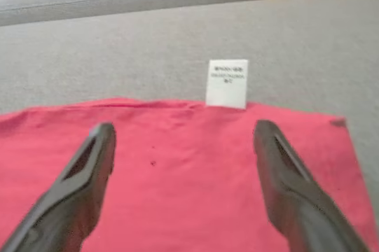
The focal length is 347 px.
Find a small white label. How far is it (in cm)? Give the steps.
Pixel: (228, 82)
Edges: (225, 107), (229, 59)
Size in the image = √((229 − 225)² + (107 − 59)²) = 48 px
Real size ≈ 3.2 cm
Depth = focal length × real size ÷ size in the image = 347 × 3.2 ÷ 48 = 23.1 cm
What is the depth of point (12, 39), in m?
0.383
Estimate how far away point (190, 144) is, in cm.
20.9
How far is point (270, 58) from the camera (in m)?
0.290
